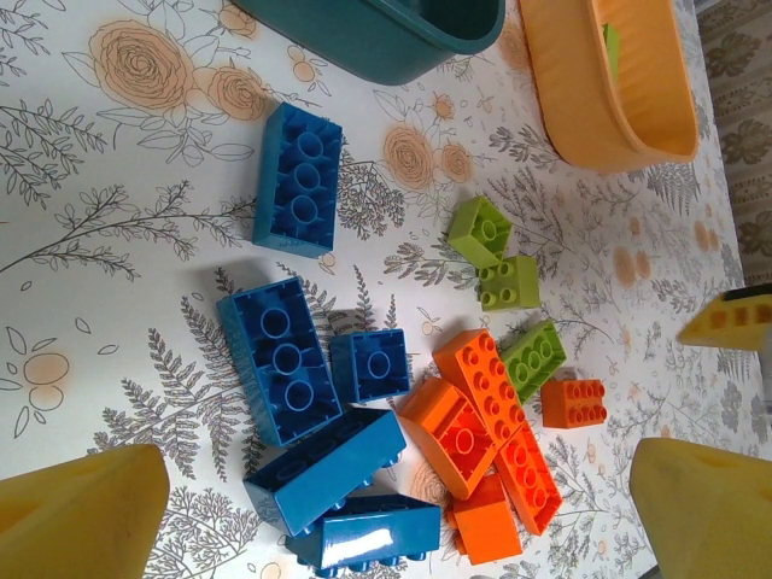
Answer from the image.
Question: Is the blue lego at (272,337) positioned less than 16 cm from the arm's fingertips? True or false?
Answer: True.

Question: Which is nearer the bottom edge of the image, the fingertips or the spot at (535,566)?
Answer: The spot at (535,566).

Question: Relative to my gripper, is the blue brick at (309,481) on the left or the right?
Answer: left

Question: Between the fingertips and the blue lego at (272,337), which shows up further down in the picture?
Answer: The fingertips.

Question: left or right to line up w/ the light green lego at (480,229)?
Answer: right

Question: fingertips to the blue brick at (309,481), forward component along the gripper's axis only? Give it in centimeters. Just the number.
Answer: 6.2

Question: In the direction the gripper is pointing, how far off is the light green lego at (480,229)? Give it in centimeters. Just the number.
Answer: 20.4

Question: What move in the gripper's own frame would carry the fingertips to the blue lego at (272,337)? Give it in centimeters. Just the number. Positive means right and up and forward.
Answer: (-5.1, -3.0, 9.6)

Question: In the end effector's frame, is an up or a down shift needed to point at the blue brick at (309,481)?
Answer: down

